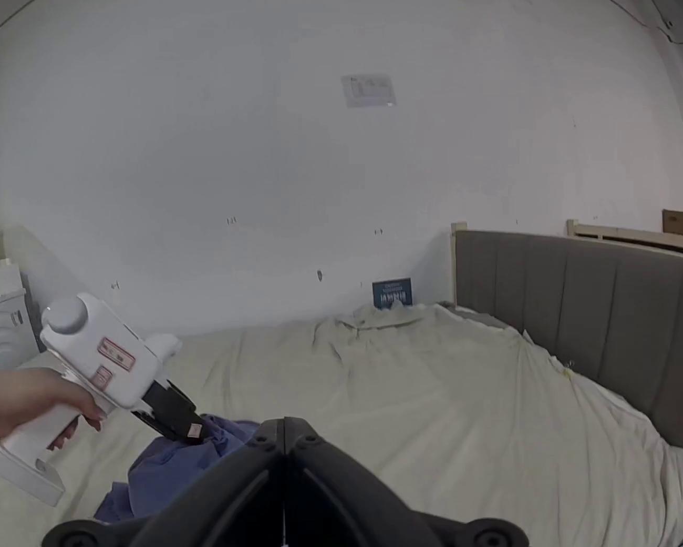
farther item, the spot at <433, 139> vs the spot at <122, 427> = the spot at <433, 139>
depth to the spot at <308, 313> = 1.276 m
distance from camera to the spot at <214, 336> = 1.075 m
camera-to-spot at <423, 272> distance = 1.325 m
